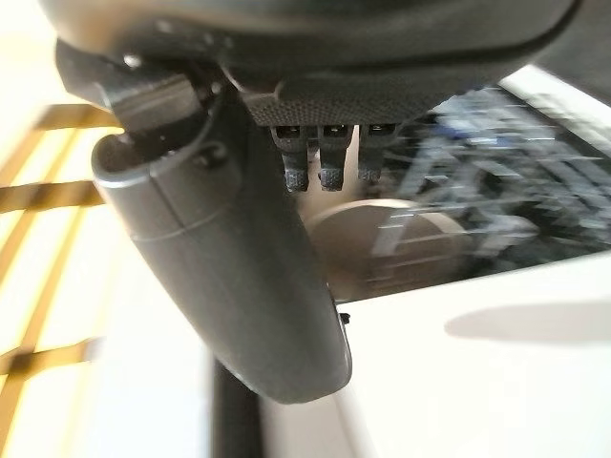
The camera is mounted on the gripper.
the spot at pixel (x=297, y=368) distance from viewpoint	79mm.
the spot at pixel (x=594, y=414) camera distance	175mm.
distance from camera to the spot at pixel (x=250, y=294)	61mm.
measured depth of the spot at pixel (x=290, y=303)	68mm.
more remote of the spot at pixel (x=254, y=110) and the spot at pixel (x=86, y=57)	The spot at pixel (x=254, y=110).
